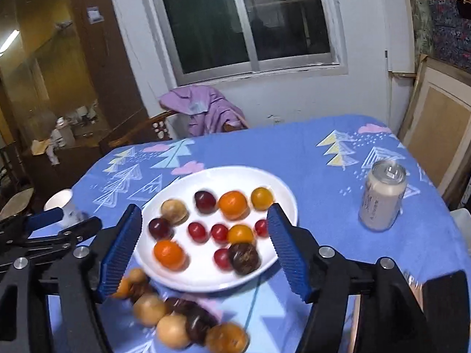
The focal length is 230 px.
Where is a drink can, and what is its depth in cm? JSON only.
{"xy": [386, 184], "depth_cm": 21.2}
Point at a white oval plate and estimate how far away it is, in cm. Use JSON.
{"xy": [203, 277], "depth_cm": 26.1}
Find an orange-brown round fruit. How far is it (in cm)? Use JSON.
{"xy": [233, 206], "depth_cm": 33.0}
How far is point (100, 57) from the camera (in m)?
1.145
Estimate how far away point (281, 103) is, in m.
1.324
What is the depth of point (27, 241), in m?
0.124
